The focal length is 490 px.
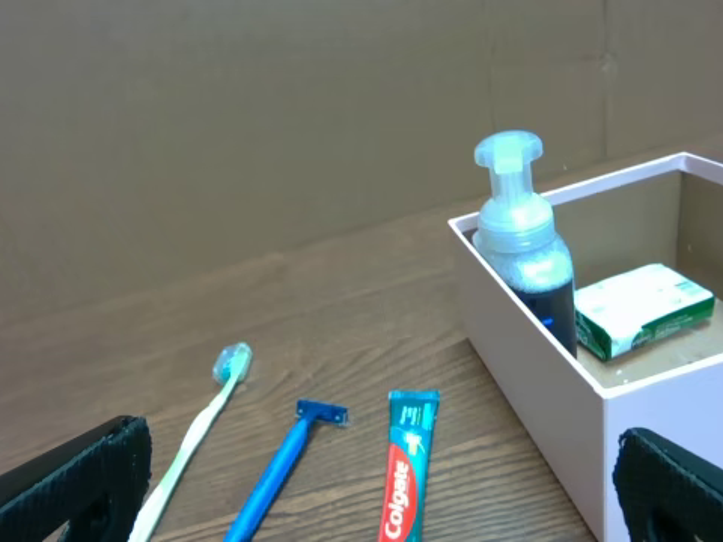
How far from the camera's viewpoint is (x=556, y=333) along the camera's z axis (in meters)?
0.28

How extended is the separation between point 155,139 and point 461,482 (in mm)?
466

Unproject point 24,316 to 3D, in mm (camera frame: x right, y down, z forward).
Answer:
(-419, 57, 622)

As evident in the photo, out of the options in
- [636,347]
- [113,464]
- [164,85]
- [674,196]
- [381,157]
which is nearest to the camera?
[113,464]

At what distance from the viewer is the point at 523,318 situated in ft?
0.78

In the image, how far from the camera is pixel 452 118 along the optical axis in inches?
22.48

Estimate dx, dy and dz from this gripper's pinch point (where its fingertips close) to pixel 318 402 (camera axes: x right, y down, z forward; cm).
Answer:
(-3.3, 6.0, 25.5)

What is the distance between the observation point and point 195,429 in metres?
0.36

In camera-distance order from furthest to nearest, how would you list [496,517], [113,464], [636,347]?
[636,347], [496,517], [113,464]

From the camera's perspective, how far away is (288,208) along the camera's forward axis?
596mm

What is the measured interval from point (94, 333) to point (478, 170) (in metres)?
0.49

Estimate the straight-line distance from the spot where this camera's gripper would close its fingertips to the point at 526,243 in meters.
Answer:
0.20

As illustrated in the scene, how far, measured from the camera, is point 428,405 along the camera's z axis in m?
0.33

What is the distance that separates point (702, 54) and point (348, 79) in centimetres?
43.4

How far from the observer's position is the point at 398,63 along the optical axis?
535 millimetres

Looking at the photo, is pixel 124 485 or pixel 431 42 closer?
pixel 124 485

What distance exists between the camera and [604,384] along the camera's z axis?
0.31 metres

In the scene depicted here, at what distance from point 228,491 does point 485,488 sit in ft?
0.54

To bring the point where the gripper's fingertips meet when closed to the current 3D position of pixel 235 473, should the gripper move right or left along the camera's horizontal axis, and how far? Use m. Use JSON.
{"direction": "left", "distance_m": 0.086}

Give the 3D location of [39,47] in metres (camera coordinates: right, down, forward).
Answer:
(-0.313, -0.218, 0.487)

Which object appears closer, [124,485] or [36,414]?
[124,485]

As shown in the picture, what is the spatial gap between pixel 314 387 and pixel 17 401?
30.4 cm

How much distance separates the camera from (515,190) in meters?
0.26

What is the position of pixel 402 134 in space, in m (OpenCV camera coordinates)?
(0.049, -0.159, 0.572)

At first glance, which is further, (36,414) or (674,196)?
(36,414)

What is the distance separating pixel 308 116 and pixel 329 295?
0.20 m

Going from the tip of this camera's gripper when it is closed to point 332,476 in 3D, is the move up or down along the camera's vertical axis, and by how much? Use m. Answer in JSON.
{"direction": "down", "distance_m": 0.095}
